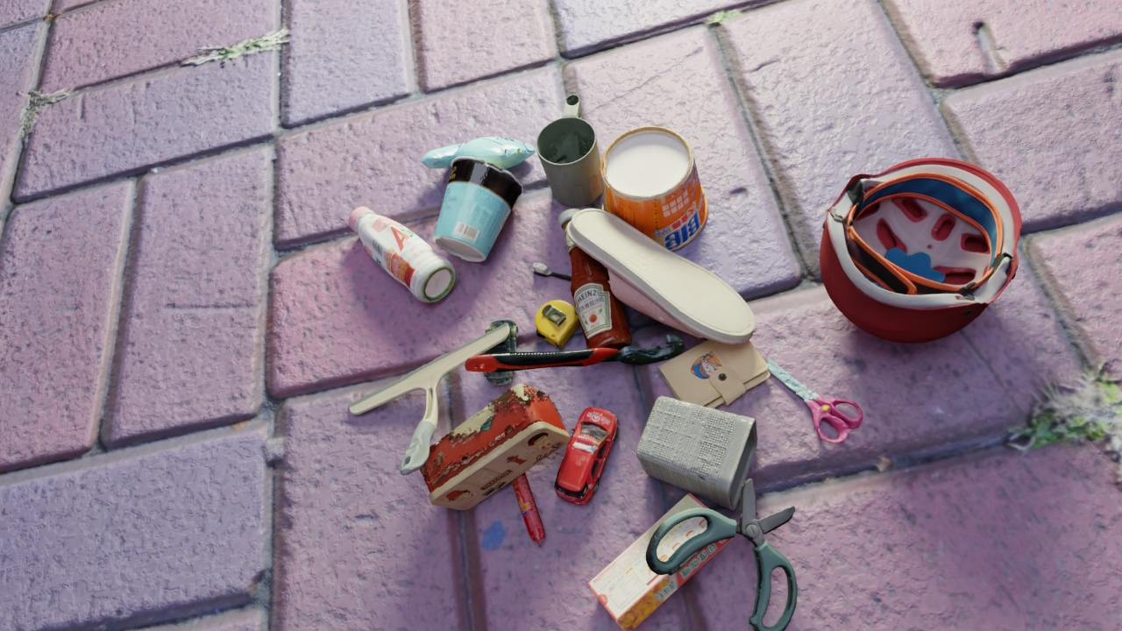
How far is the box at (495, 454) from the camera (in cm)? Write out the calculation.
Opposite edges: (429, 495), (557, 410)
True span: about 18.1 cm
Span in pixels = sqrt((557 - 429)^2 + (495 - 410)^2) = 154 px
Focal length: about 800 px
Depth = focal length * true span / span in pixels = 800 * 18.1 / 154 = 94.0 cm
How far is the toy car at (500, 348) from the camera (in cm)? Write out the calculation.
Opposite edges: (502, 319), (499, 386)
True span: about 8.7 cm
Span in pixels = sqrt((502 - 499)^2 + (386 - 319)^2) = 67 px
Depth = focal length * true span / span in pixels = 800 * 8.7 / 67 = 103.9 cm
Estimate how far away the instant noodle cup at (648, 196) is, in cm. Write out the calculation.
Opposite edges: (668, 129), (668, 249)
True span: about 16.2 cm
Span in pixels = 249 - 129 = 120 px
Depth = focal length * true span / span in pixels = 800 * 16.2 / 120 = 108.0 cm
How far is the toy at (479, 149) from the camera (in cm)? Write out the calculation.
Opposite edges: (426, 152), (533, 153)
True span: about 15.8 cm
Span in pixels = sqrt((533 - 426)^2 + (153 - 152)^2) = 107 px
Depth = focal length * true span / span in pixels = 800 * 15.8 / 107 = 118.1 cm
